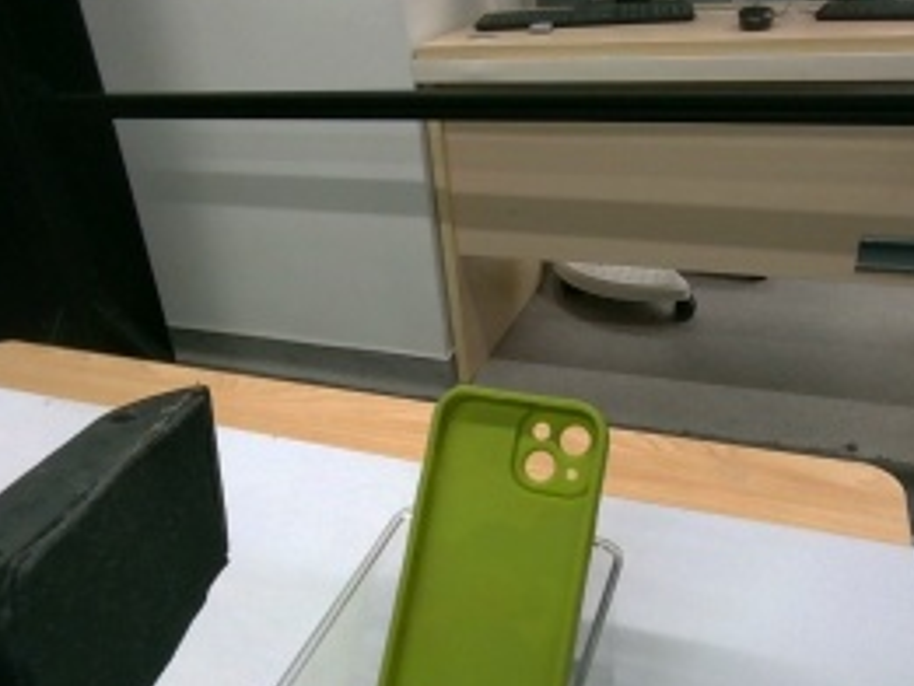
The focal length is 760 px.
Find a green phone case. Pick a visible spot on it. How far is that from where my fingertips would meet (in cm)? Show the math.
Where the fingertips would meet: pixel (562, 410), depth ≈ 11.2 cm
Green phone case: pixel (474, 670), depth ≈ 30.2 cm
Forward = object depth - fingertip depth = 30.2 - 11.2 = 19.0 cm
Right of the fingertips ≈ -2.0 cm
Down from the fingertips ≈ 11.4 cm
Straight-line distance = √(forward² + right² + down²) = √(19.0² + (-2.0)² + 11.4²) = 22.2 cm
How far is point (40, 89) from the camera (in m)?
1.407
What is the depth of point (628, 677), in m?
0.333
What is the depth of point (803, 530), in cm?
40.5
